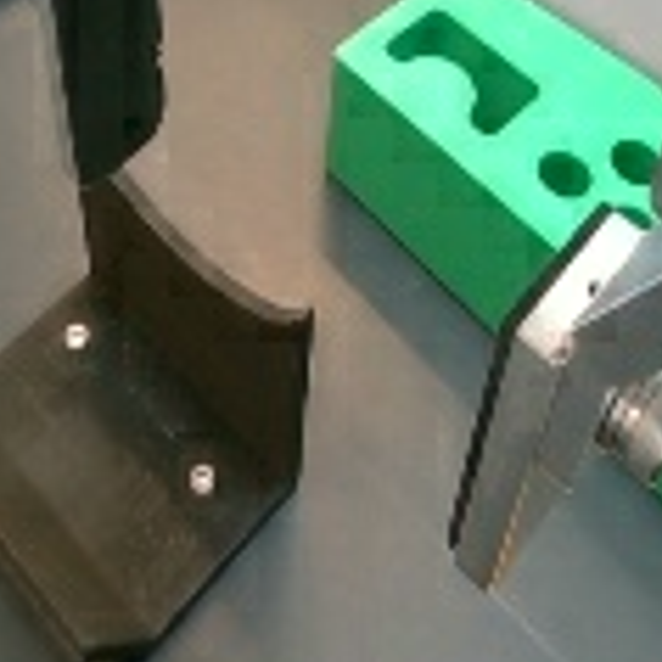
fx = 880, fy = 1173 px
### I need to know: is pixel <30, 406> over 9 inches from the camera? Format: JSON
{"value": true}

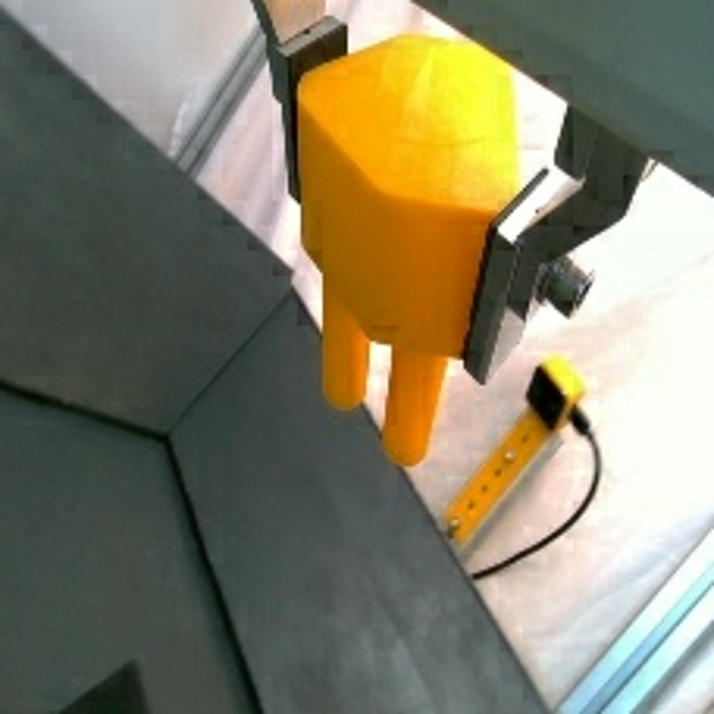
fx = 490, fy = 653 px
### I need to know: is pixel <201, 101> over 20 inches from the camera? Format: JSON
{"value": true}

